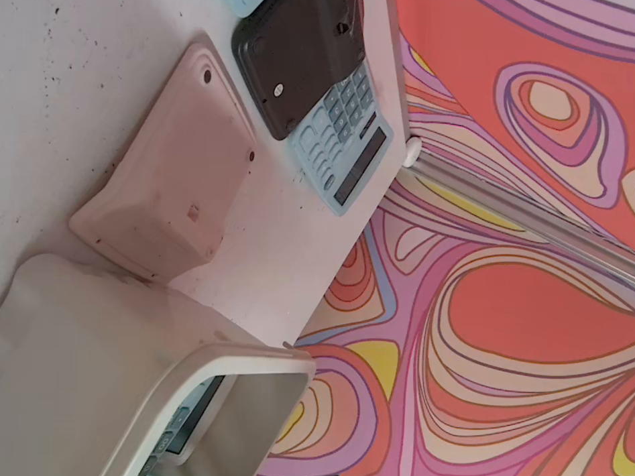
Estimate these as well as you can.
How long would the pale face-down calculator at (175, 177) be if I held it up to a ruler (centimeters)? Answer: Roughly 14.7cm.
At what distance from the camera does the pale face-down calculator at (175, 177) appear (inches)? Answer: Roughly 11.8in.
